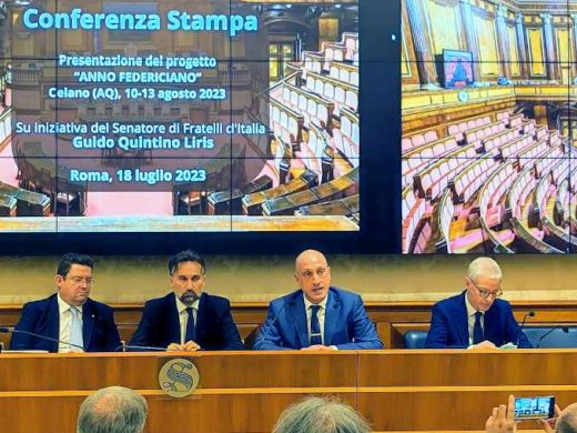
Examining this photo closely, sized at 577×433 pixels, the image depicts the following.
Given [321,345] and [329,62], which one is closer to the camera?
[321,345]

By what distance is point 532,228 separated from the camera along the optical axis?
16.4 ft

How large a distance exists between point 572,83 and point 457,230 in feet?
3.37

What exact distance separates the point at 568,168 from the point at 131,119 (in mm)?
2395

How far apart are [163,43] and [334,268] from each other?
5.14ft

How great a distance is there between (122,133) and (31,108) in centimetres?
49

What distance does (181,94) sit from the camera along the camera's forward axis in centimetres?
475

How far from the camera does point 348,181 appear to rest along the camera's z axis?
4861 mm

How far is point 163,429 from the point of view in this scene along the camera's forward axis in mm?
3346

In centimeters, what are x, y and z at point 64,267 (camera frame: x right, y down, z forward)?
(-106, 24, 425)

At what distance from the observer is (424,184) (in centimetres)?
491

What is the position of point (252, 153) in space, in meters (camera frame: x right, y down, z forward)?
(-0.19, -0.33, 4.80)

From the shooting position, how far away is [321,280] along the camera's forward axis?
4.19m

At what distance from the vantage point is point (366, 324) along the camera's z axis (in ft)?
13.9

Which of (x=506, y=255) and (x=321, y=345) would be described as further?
(x=506, y=255)

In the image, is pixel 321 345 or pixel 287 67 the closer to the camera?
pixel 321 345

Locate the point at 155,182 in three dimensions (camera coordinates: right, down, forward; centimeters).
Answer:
(-70, -18, 475)

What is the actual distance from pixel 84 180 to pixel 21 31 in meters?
0.84

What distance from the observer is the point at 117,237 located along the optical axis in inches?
187

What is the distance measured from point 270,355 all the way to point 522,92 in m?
2.39

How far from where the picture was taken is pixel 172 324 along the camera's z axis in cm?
434
